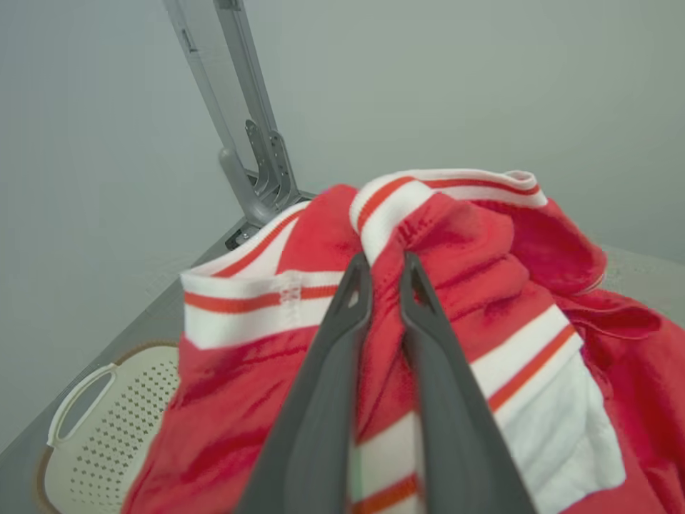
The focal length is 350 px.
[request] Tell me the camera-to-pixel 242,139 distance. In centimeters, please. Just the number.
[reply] 74.6
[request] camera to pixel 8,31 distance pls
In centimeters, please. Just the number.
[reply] 39.0
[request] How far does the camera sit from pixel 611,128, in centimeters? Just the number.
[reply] 44.6
